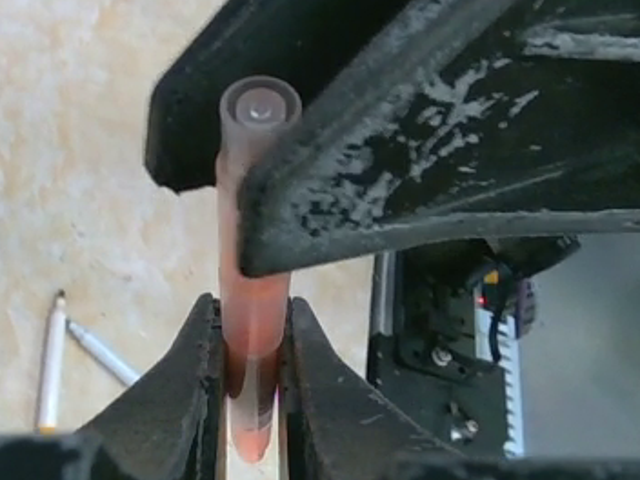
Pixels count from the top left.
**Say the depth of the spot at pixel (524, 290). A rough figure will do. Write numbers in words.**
sixty-one centimetres

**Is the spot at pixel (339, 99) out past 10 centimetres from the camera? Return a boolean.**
false

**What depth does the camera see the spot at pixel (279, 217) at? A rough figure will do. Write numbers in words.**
seven centimetres

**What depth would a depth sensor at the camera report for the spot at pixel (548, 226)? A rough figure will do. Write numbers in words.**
nine centimetres

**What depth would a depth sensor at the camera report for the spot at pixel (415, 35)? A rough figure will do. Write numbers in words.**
seven centimetres

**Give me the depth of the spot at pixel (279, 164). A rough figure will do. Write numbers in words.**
seven centimetres

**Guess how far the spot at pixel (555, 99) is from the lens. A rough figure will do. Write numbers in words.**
eight centimetres

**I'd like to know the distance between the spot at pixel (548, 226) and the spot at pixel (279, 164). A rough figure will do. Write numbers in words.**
four centimetres

